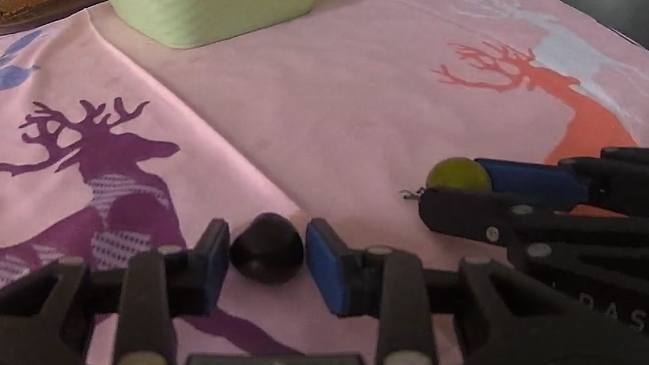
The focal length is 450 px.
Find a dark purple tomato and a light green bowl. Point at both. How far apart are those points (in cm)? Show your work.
Dark purple tomato: pixel (267, 249), depth ≈ 14.2 cm
Light green bowl: pixel (216, 0), depth ≈ 28.7 cm
Difference across the image ≈ 12.7 cm
Depth difference = 28.7 - 14.2 = 14.5 cm
Straight-line distance = √(difference across the image² + depth difference²) = √(12.7² + 14.5²) = 19.3 cm
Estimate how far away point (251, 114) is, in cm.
23.7
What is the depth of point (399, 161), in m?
0.207
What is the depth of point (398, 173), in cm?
20.1
